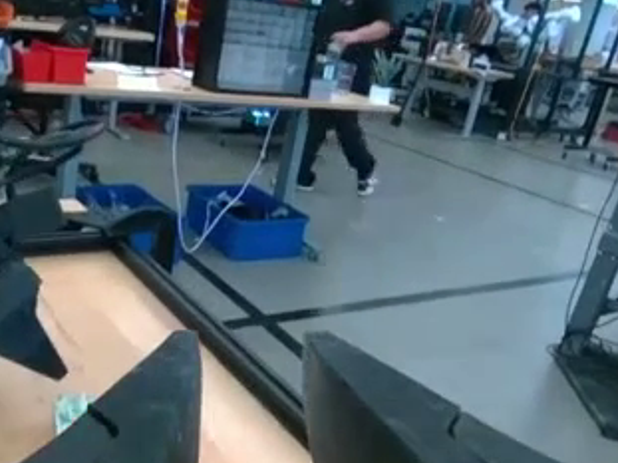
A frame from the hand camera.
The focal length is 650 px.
what's the gap in depth from pixel (64,102) to pixel (253,247)
Measure in meters. Number only.
=> 0.54
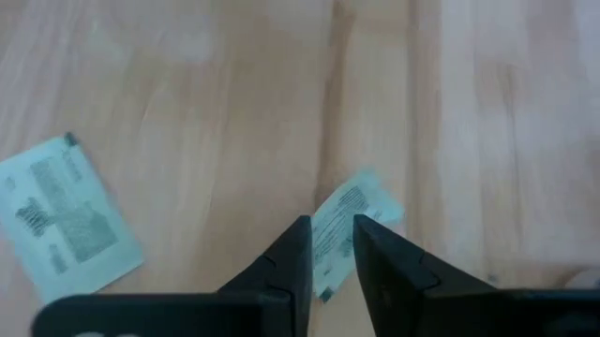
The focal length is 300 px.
what's the gap in depth from pixel (384,265) to pixel (555,261)
Measure in meters. Number only.
=> 0.09
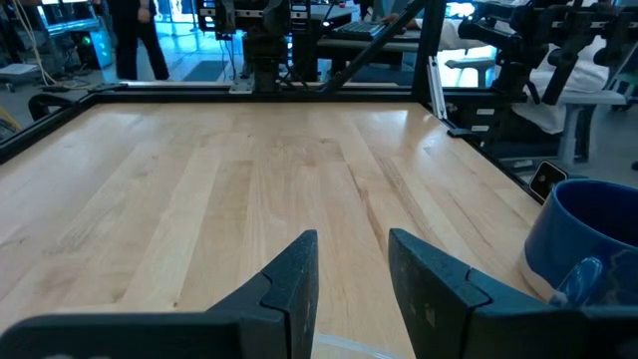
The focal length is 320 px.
what's the gap in depth from pixel (21,280) to pixel (439,215)
Measure in meters. Number only.
=> 0.10
